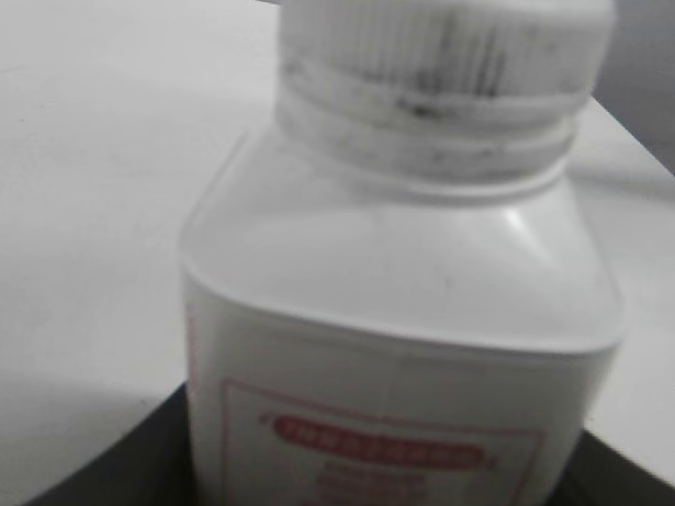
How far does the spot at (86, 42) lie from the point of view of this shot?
That's 388mm.
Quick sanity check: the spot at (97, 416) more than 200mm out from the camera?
No.
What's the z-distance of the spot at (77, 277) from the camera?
185mm, roughly.
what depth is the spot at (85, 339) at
162mm, roughly.
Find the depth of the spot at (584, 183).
356mm from the camera.
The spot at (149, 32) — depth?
Its depth is about 436mm.
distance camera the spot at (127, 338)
166mm or so.
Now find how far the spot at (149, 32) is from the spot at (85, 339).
Roughly 350mm.
